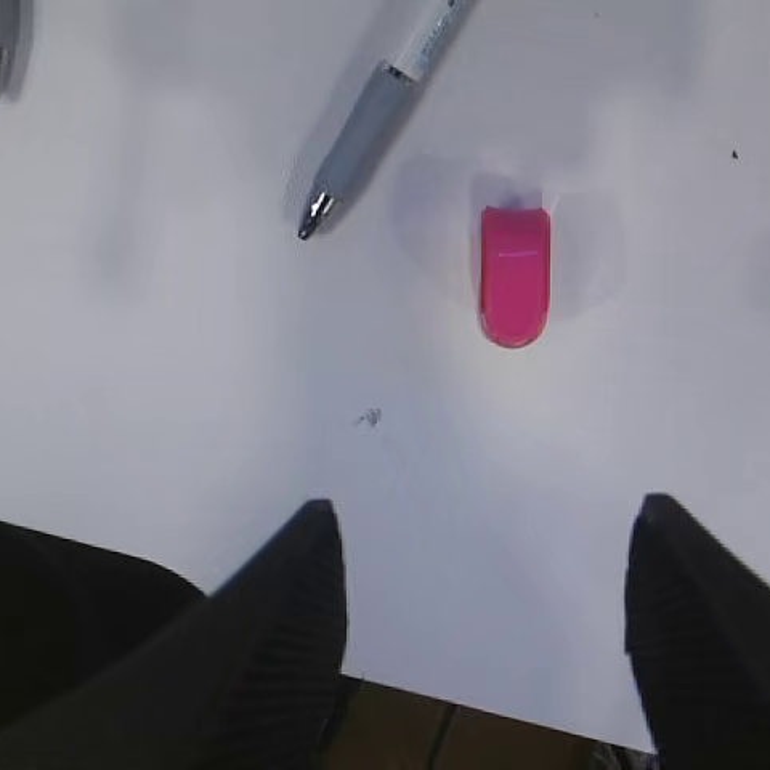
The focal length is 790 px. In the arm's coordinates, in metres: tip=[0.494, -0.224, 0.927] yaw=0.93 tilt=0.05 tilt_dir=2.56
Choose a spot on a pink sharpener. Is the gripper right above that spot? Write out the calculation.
Pink sharpener: pixel (515, 236)
Going straight down, the gripper lands at: (475, 312)
Offset right in the image ≈ 0.011 m
Offset up in the image ≈ 0.019 m
Image right, in the arm's axes = (cos(yaw), sin(yaw)) = (cos(0.93), sin(0.93)) = (0.598, 0.802)
Image up, in the arm's axes = (-sin(yaw), cos(yaw)) = (-0.802, 0.598)
Move = offset right × image right + offset up × image up = 0.011 × (0.598, 0.802) + 0.019 × (-0.802, 0.598) = (-0.009, 0.020) m
New position = tip + move = (0.494, -0.224) + (-0.009, 0.020) = (0.485, -0.204) m
Distance to move = √((-0.009)² + 0.020²) = 0.022 m
Lined up (within 0.02 m)? 0.022 ≥ 0.02, so no
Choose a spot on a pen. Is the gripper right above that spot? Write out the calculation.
Pen: pixel (392, 89)
Going straight down, the gripper lands at: (475, 312)
Offset right in the image ≈ -0.023 m
Offset up in the image ≈ 0.055 m
Image right, in the arm's axes = (cos(yaw), sin(yaw)) = (cos(0.93), sin(0.93)) = (0.598, 0.802)
Image up, in the arm's axes = (-sin(yaw), cos(yaw)) = (-0.802, 0.598)
Move = offset right × image right + offset up × image up = -0.023 × (0.598, 0.802) + 0.055 × (-0.802, 0.598) = (-0.058, 0.014) m
New position = tip + move = (0.494, -0.224) + (-0.058, 0.014) = (0.436, -0.210) m
Distance to move = √((-0.058)² + 0.014²) = 0.060 m
Lined up (within 0.02 m)? 0.060 ≥ 0.02, so no
